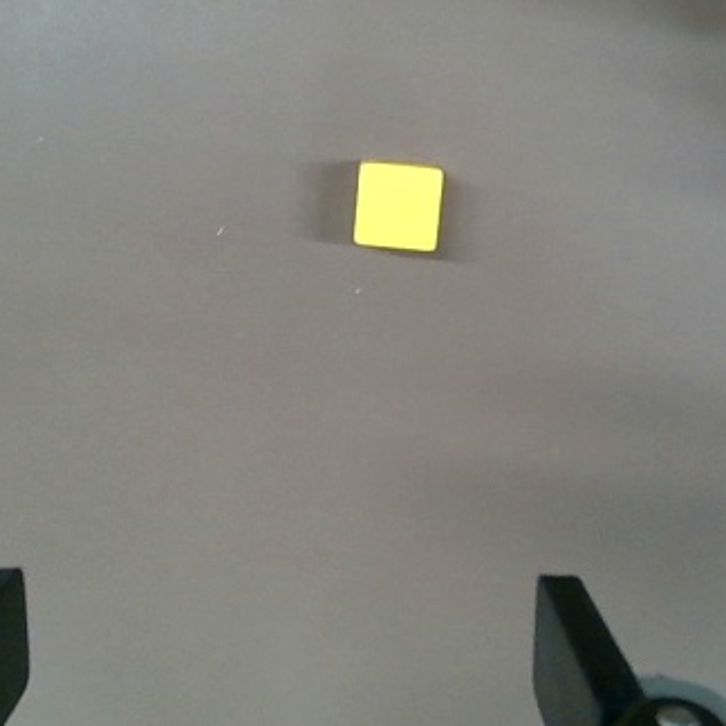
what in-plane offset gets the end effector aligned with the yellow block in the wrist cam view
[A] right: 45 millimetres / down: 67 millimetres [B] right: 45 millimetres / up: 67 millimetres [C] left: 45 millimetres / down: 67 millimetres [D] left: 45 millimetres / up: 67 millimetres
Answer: [B]
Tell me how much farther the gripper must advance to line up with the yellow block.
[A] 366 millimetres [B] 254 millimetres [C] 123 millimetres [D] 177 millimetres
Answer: [A]
